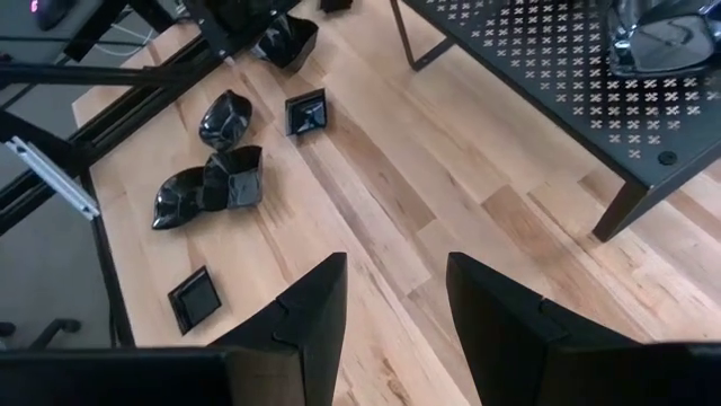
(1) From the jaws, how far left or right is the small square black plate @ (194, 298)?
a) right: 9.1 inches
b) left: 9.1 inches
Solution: b
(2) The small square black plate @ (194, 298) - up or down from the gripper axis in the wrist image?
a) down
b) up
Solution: a
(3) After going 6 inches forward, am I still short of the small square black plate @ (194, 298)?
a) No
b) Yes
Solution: b
